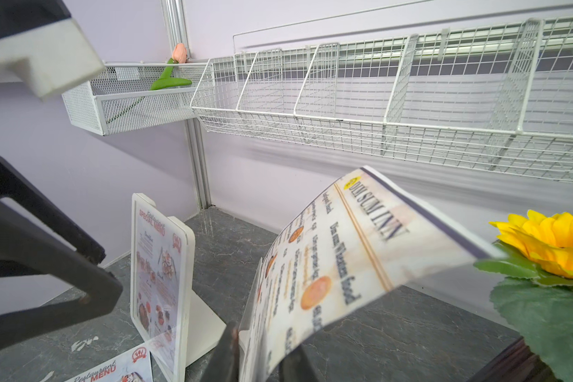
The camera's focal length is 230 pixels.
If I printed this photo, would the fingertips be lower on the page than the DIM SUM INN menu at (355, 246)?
Yes
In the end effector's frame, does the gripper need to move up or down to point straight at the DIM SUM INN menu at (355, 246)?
Up
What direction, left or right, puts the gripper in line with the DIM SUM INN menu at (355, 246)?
Right
